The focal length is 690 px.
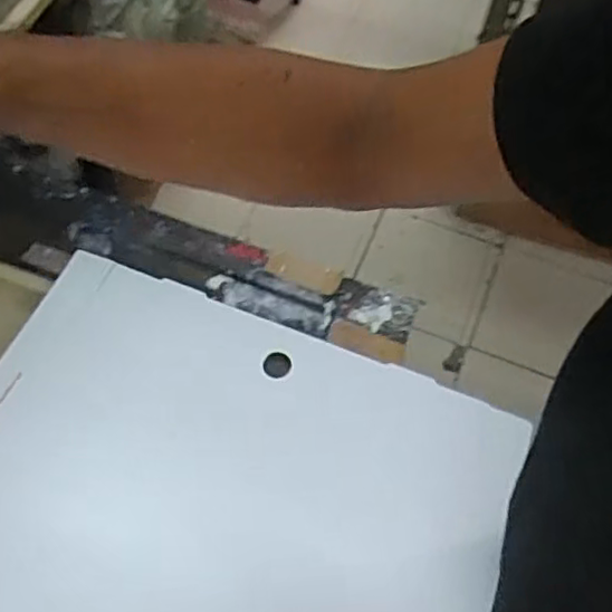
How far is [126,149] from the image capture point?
14.08 inches

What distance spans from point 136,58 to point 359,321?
38.1cm

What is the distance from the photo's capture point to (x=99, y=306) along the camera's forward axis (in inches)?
25.38

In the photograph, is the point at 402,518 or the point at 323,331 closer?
the point at 402,518

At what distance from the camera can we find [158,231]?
695 mm

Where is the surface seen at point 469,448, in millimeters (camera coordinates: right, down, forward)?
(146, 131, 617)

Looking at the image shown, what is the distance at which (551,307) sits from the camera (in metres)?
1.159

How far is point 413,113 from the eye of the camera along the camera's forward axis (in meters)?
0.383

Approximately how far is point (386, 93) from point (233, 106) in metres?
0.083

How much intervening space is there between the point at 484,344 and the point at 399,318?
3.420 ft

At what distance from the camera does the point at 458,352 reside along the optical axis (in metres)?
1.547

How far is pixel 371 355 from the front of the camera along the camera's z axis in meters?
0.652

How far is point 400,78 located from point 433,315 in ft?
4.166

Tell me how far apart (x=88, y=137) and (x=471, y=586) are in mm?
442

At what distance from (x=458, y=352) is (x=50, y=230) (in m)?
1.025

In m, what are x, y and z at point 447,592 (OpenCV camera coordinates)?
(0.115, 0.236, 0.546)

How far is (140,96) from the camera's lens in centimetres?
34.4

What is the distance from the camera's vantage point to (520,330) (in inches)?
66.33

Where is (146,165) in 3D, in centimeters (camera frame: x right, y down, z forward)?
(-8.5, -7.2, 36.8)
